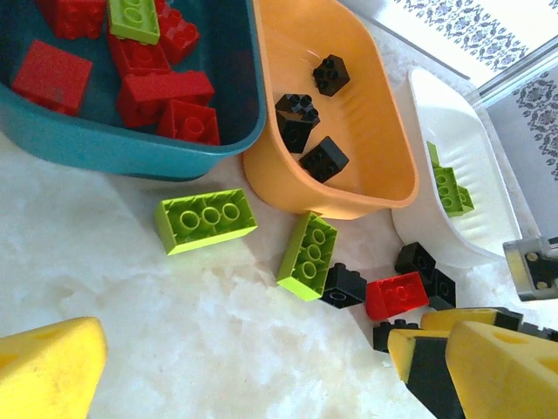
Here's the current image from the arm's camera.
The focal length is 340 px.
(1) If we cropped this photo down to only its left half, would the small green brick @ column 194, row 222 still be in it?
(1) yes (2) no
Solution: 1
(2) If the arm picks up the red lego @ column 51, row 78 and sets it down on the small green brick @ column 194, row 222, is its sideways motion in the image rightward?
(1) no (2) yes
Solution: 2
